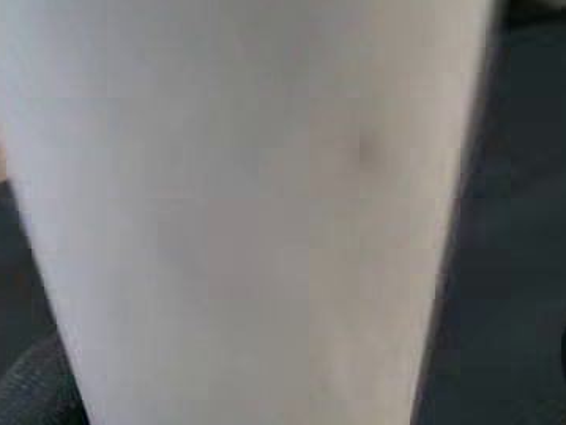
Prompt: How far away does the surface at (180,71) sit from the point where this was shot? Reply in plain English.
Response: The estimated depth of the surface at (180,71) from the camera is 1.8 inches.

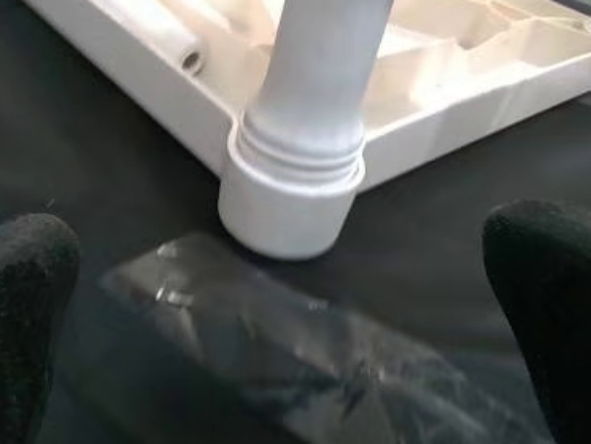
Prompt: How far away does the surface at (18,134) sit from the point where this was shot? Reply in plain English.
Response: The estimated depth of the surface at (18,134) from the camera is 11.5 inches.

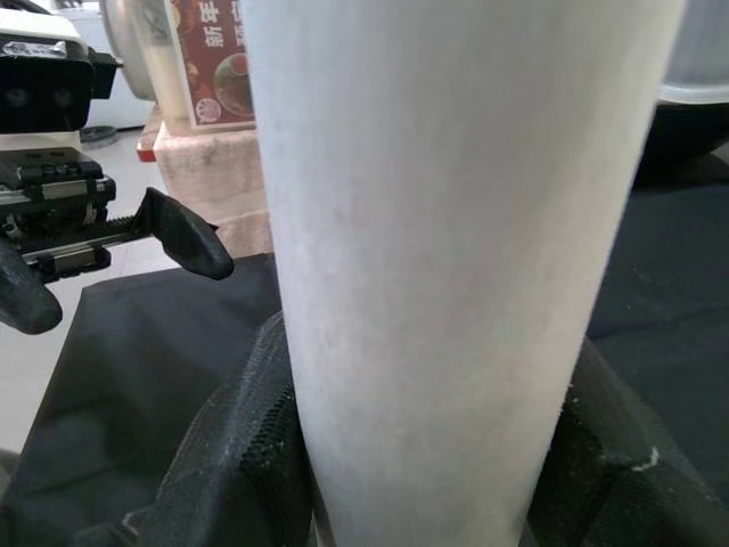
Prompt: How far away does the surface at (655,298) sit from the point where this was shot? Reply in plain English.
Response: The estimated depth of the surface at (655,298) from the camera is 14.9 inches.

